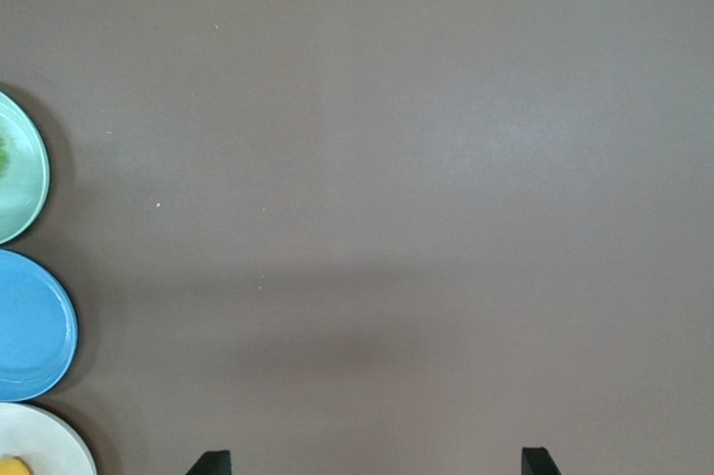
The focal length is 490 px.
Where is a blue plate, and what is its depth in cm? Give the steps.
Pixel: (38, 318)
Edge pixels: (38, 266), (38, 395)
Size in pixels = 395 - 266 = 129 px
Physical size: about 16.6 cm
Depth = focal length * physical size / size in pixels = 490 * 16.6 / 129 = 63.1 cm
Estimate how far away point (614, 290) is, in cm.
59.4
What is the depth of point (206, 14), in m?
0.56
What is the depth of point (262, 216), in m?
0.59
